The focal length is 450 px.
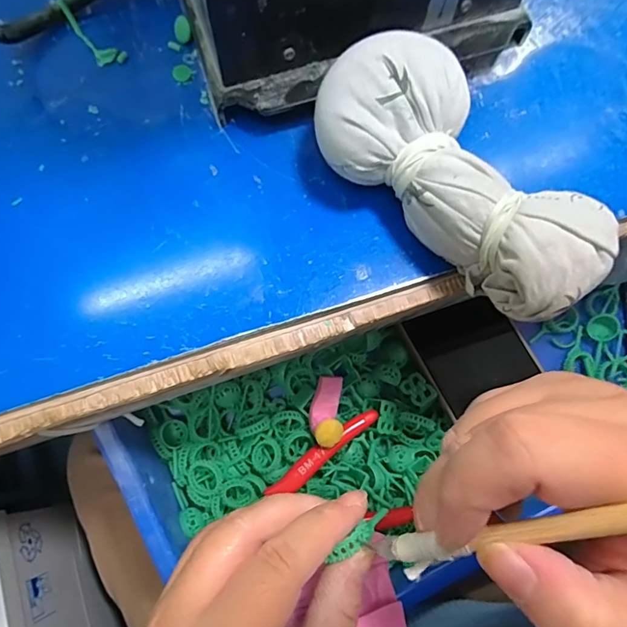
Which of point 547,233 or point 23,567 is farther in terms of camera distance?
point 23,567

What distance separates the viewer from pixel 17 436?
18.7 centimetres

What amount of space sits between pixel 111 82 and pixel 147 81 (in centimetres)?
1.9

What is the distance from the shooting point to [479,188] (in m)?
0.182

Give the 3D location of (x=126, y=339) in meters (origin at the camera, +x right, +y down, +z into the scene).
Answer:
(-0.084, 0.012, 0.198)

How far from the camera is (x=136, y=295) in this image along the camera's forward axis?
0.670ft

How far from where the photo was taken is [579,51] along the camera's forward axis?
9.91 inches

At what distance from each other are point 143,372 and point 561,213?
0.181 meters

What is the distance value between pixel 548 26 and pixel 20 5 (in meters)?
0.278

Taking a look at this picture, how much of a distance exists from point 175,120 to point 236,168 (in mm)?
42

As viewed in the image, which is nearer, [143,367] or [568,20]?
[143,367]

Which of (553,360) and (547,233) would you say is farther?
(553,360)

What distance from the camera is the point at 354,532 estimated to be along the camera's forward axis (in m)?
0.155

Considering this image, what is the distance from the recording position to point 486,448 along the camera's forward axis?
111 mm

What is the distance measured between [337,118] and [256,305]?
0.083 m

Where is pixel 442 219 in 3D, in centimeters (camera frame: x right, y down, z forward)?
(5.1, -3.6, 18.9)

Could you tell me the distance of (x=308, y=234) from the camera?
0.712ft

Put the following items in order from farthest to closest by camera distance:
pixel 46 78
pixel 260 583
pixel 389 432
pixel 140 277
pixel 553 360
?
pixel 553 360 → pixel 389 432 → pixel 46 78 → pixel 140 277 → pixel 260 583

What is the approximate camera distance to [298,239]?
0.707 ft

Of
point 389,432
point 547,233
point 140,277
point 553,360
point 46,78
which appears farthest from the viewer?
point 553,360

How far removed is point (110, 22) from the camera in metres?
0.254

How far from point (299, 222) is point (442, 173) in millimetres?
66

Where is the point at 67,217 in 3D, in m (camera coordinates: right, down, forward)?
(-0.118, -0.045, 0.217)
